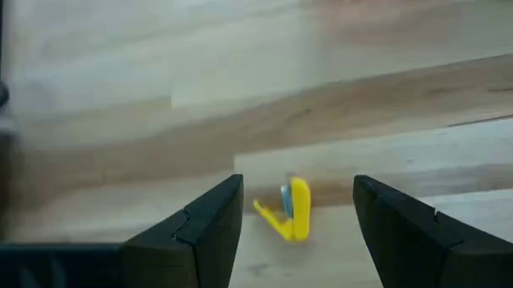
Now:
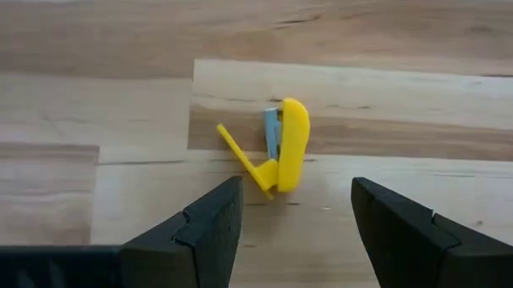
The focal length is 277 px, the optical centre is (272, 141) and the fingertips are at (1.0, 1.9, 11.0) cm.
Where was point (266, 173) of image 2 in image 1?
[287, 228]
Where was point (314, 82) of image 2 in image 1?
[315, 157]
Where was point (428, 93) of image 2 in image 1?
[403, 149]
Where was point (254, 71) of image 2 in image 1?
[274, 157]
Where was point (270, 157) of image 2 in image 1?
[288, 217]
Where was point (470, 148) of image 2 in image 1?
[443, 186]
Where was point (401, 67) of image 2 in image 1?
[378, 134]
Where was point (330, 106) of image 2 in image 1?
[328, 172]
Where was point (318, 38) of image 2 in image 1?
[314, 124]
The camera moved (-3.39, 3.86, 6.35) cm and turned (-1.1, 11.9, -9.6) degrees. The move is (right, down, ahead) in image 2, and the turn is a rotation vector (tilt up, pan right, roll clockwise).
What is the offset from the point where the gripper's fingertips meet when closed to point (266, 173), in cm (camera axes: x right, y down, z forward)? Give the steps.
Match in image 1: (287, 228)
Lens distortion: small
Without the rotation = (287, 228) rotated by (1.1, -11.9, 9.6) degrees = (215, 220)
Parallax in x = 215 - 266 = -51 px
Pixels from centre = 215 - 272 = -57 px
Depth = (focal length * move right - pixels from centre * move ahead) / parallax = (277 * (-3.39) - (-57) * 6.35) / (-51) = (-939.03 - (-361.95)) / (-51) = -577.08 / (-51) = 11.3 cm
Right of the camera = (x - centre x) * depth / focal length = (266 - 272) * 11.3 / 277 = -0.2 cm
Down from the camera = (y - centre y) * depth / focal length = (173 - 141) * 11.3 / 277 = 1.3 cm
Offset = (right, down, depth) - fingertips = (-0.2, 1.3, 11.3) - (1.0, 1.9, 11.0) = (-1.2, -0.6, 0.3) cm
If I closed now, would that point be between the fingertips? maybe
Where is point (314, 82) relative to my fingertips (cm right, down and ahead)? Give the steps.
Match in image 1: (315, 157)
Lens distortion: small
Without the rotation = (315, 157) rotated by (1.1, -11.9, 9.6) degrees = (255, 154)
Parallax in y = 154 - 82 = 72 px
Pixels from centre = 154 - 141 = 13 px
Depth = (focal length * move down - pixels from centre * move ahead) / parallax = (277 * 3.86 - 13 * 6.35) / 72 = (1069.22 - 82.55) / 72 = 986.67 / 72 = 13.7 cm
Right of the camera = (x - centre x) * depth / focal length = (314 - 272) * 13.7 / 277 = 2.1 cm
Down from the camera = (y - centre y) * depth / focal length = (82 - 141) * 13.7 / 277 = -2.9 cm
Offset = (right, down, depth) - fingertips = (2.1, -2.9, 13.7) - (1.0, 1.9, 11.0) = (1.1, -4.8, 2.7) cm
If I closed now, would that point be between the fingertips? no
